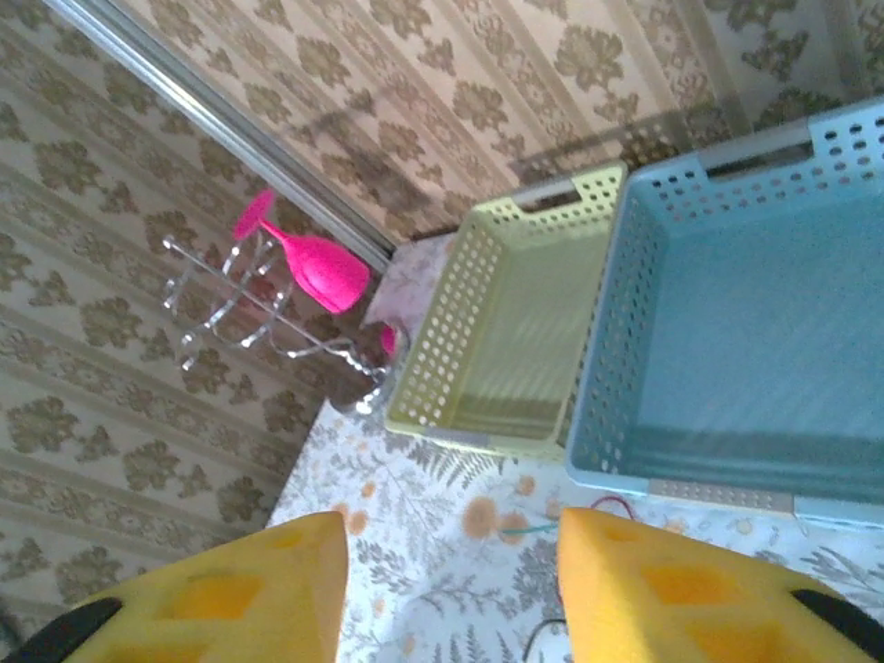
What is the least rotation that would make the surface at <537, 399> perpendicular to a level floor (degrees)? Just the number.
89
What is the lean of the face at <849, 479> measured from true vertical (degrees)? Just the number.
89
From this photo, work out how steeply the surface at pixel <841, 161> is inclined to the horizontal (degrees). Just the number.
83
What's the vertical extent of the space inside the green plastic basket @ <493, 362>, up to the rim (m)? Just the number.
0.078
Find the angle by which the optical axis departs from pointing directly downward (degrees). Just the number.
54
